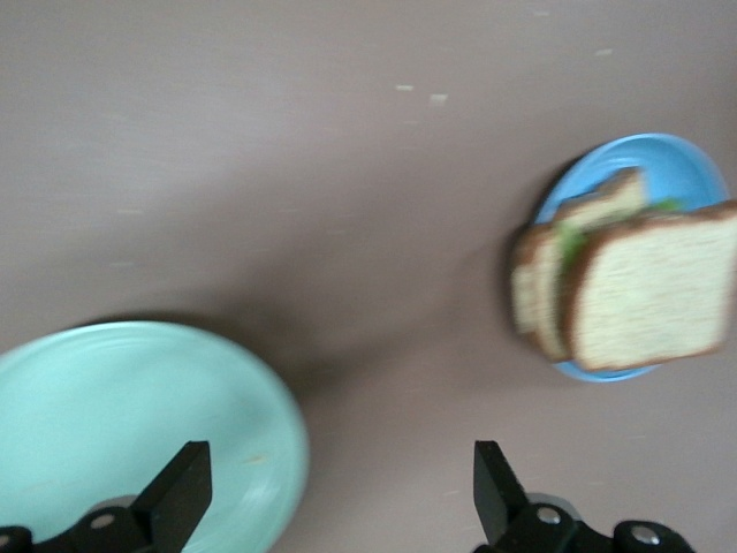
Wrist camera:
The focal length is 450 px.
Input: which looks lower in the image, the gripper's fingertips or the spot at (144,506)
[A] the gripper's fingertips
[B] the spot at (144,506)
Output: B
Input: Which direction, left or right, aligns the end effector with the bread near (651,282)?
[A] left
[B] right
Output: B
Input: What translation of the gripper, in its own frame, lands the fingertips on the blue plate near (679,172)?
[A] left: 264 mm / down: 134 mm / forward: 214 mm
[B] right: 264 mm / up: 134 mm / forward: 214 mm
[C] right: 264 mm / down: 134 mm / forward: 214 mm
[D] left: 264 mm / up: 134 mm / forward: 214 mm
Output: B
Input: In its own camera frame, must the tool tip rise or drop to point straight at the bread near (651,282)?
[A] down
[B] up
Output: B
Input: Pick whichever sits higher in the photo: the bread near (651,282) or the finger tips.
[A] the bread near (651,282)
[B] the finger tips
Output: A
